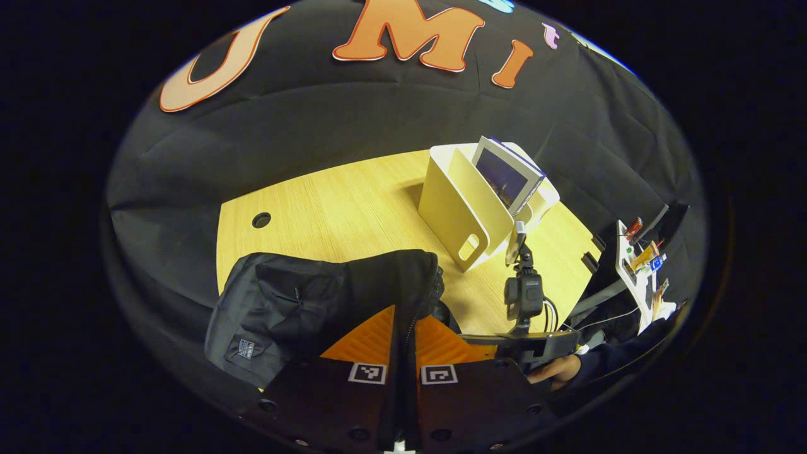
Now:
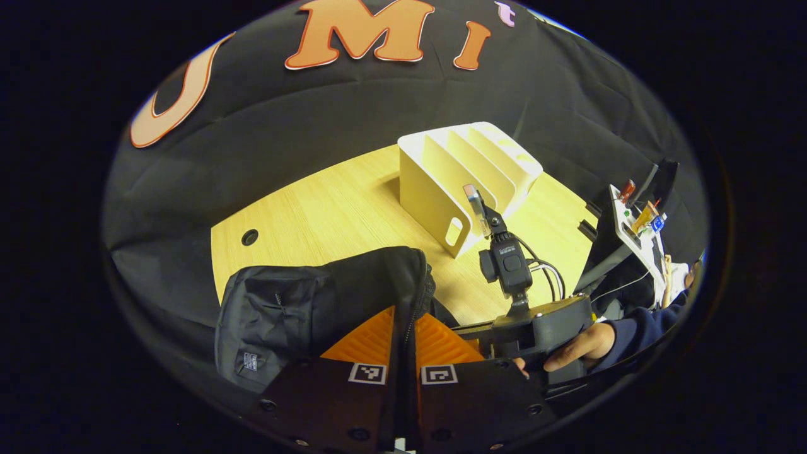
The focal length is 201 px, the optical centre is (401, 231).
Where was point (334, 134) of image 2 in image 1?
[365, 132]
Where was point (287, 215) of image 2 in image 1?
[303, 205]
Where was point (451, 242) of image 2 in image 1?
[464, 257]
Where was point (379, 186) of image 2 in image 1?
[399, 190]
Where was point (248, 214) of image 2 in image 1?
[263, 196]
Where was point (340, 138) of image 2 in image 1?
[370, 136]
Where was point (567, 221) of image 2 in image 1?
[572, 250]
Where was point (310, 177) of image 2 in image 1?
[332, 170]
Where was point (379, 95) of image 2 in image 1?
[417, 100]
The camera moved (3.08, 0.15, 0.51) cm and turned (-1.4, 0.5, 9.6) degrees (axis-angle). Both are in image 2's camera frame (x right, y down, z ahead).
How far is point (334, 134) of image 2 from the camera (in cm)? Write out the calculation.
Same point in image 1: (365, 132)
Lens distortion: too large to triangulate
Depth by eye: about 50.4 cm
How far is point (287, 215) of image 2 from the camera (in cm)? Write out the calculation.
Same point in image 1: (303, 205)
Lens distortion: too large to triangulate
Depth by eye: about 48.4 cm
